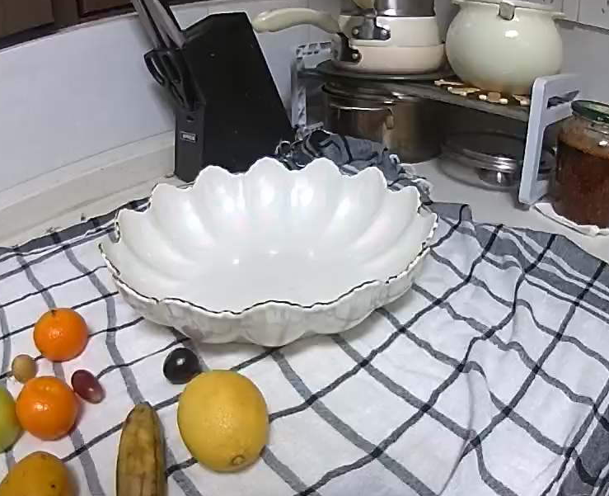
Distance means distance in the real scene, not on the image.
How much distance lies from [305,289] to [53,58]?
0.478 metres

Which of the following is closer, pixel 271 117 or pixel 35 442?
pixel 35 442

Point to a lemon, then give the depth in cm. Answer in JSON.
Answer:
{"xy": [222, 420], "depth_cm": 27.0}

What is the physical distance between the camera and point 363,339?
39.3cm

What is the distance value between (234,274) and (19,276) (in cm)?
26.5

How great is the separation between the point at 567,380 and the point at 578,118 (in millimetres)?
351

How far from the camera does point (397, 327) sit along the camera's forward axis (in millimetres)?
405

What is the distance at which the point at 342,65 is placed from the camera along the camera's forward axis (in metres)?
0.729

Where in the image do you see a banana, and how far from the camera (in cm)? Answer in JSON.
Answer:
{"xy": [142, 461], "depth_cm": 26.8}

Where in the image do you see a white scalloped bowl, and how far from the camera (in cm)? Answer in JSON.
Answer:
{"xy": [270, 251], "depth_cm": 51.8}

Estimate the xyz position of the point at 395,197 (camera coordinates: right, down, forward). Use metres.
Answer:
(0.088, -0.051, 0.494)

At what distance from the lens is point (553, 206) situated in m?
0.605

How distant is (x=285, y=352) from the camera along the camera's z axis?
0.384 m

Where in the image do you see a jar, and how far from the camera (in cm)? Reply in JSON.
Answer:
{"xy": [596, 164], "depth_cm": 52.2}

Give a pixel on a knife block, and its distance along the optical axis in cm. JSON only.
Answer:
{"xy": [233, 98], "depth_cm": 66.8}

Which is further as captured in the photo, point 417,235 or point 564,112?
point 564,112

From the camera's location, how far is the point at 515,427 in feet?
0.994

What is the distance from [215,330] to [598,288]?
0.367 m

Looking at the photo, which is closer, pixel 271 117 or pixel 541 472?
pixel 541 472

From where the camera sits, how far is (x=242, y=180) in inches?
21.96

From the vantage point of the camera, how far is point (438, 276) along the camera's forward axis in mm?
469

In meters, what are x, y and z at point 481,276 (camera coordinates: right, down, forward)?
(0.167, 0.024, 0.462)
